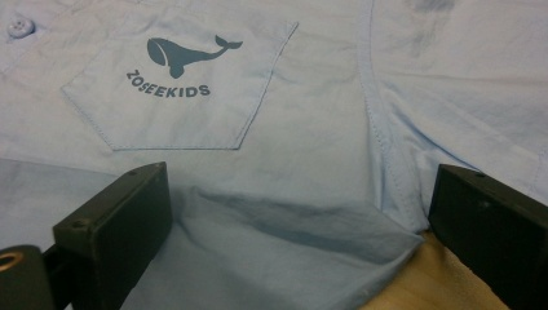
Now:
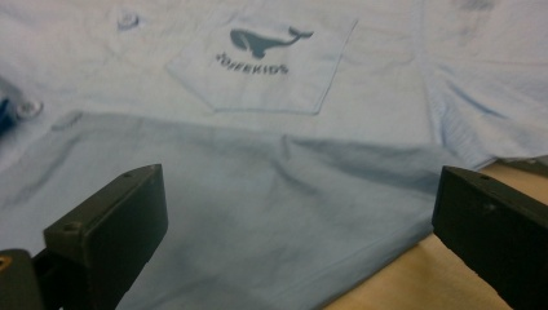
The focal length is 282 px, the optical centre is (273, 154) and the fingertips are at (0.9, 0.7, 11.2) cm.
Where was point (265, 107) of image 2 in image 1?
[175, 143]
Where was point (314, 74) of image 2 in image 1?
[240, 96]
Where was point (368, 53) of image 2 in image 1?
[305, 68]
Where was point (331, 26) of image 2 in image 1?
[265, 33]
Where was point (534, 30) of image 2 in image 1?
[495, 36]
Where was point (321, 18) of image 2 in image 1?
[254, 23]
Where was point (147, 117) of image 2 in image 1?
[28, 160]
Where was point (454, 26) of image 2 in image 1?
[407, 32]
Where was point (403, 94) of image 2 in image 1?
[341, 121]
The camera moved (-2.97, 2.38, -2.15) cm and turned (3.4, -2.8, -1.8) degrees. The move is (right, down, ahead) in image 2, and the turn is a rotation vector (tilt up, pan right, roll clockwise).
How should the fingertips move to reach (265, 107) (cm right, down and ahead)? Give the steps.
Match in image 1: (175, 143)
Lens distortion: small
With the camera's turn undone = (175, 143) rotated by (-3.4, 2.8, 1.8) degrees = (190, 157)
Shift in x = 190 - 265 = -75 px
Pixels from centre = 190 - 273 = -83 px
Depth = (focal length * move right - pixels from centre * move ahead) / shift = (282 * (-2.97) - (-83) * (-2.15)) / (-75) = (-837.54 - 178.45) / (-75) = -1015.99 / (-75) = 13.5 cm
Right of the camera = (x - centre x) * depth / focal length = (265 - 273) * 13.5 / 282 = -0.4 cm
Down from the camera = (y - centre y) * depth / focal length = (107 - 154) * 13.5 / 282 = -2.2 cm
From the fingertips = (right, down, depth) - fingertips = (-0.4, -2.2, 13.5) - (0.9, 0.7, 11.2) = (-1.3, -2.9, 2.3) cm
Is that point where the fingertips would close? no
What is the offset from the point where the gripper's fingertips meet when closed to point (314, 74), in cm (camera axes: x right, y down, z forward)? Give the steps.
Match in image 1: (240, 96)
Lens distortion: small
With the camera's turn undone = (240, 96) rotated by (-3.4, 2.8, 1.8) degrees = (256, 113)
Shift in x = 256 - 314 = -58 px
Pixels from centre = 256 - 273 = -17 px
Depth = (focal length * move right - pixels from centre * move ahead) / shift = (282 * (-2.97) - (-17) * (-2.15)) / (-58) = (-837.54 - 36.55) / (-58) = -874.09 / (-58) = 15.1 cm
Right of the camera = (x - centre x) * depth / focal length = (314 - 273) * 15.1 / 282 = 2.2 cm
Down from the camera = (y - centre y) * depth / focal length = (74 - 154) * 15.1 / 282 = -4.3 cm
From the fingertips = (right, down, depth) - fingertips = (2.2, -4.3, 15.1) - (0.9, 0.7, 11.2) = (1.3, -5.0, 3.9) cm
Is that point where the fingertips would close? no
